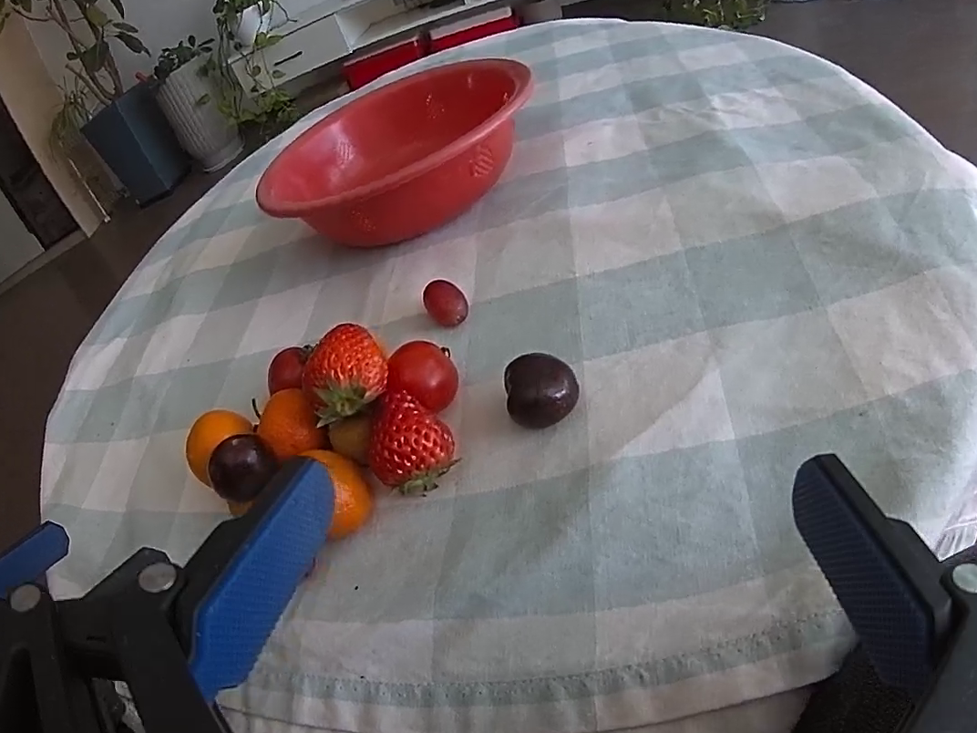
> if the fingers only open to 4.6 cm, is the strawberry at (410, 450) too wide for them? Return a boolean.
false
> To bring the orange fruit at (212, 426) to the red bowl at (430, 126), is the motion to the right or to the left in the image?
right
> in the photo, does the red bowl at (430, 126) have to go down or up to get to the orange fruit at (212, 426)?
down
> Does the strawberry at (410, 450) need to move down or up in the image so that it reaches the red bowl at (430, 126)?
up
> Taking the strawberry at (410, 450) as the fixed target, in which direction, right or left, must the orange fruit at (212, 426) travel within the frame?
right
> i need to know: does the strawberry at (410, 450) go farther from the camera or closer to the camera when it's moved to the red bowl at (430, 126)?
farther
